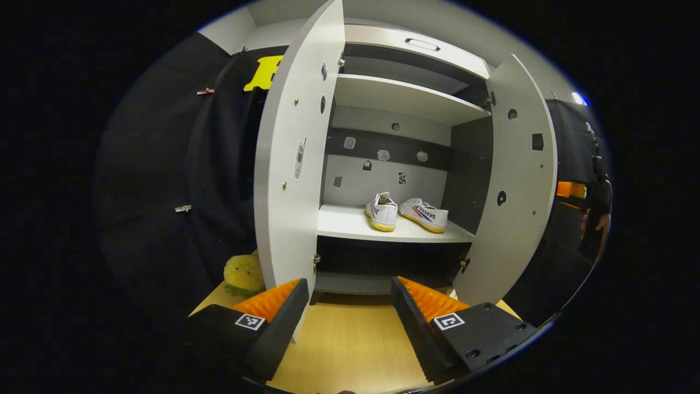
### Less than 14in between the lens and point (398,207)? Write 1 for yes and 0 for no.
0

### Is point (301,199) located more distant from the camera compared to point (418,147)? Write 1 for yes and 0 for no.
0

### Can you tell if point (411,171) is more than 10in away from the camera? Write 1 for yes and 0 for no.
1

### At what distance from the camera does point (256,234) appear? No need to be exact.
6in.

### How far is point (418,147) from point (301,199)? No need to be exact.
22in.

